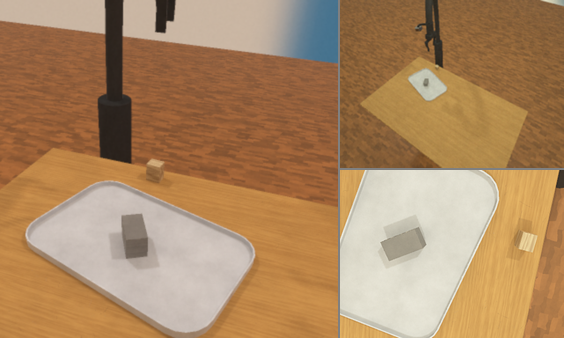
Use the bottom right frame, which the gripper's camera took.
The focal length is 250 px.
camera range to point column 527, row 203	39 cm.
the tray @ column 395, row 206 depth estimate	40 cm.
real distance the block @ column 403, row 244 to the tray @ column 395, row 206	7 cm.
the block @ column 403, row 244 camera distance	38 cm.
point column 439, row 251 ↔ point column 554, row 170 distance	22 cm.
point column 527, row 203 distance from point column 544, row 180	4 cm.
distance between point column 468, row 185 and point column 518, row 184	8 cm.
